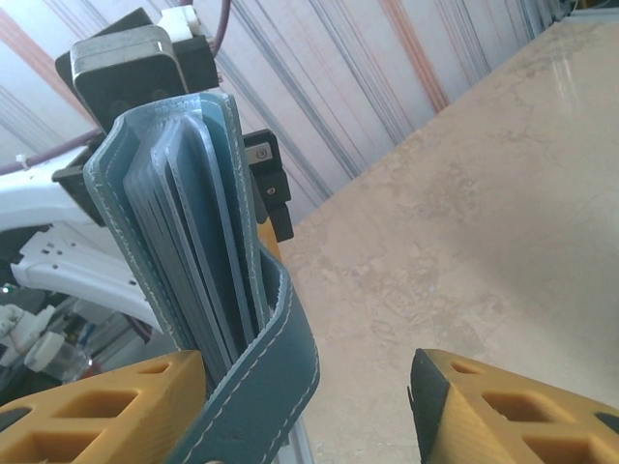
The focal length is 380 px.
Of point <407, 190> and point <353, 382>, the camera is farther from point <407, 190>.
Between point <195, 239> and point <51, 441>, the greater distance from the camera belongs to point <195, 239>.
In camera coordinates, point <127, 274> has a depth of 457 mm.
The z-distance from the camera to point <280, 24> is 641 mm.
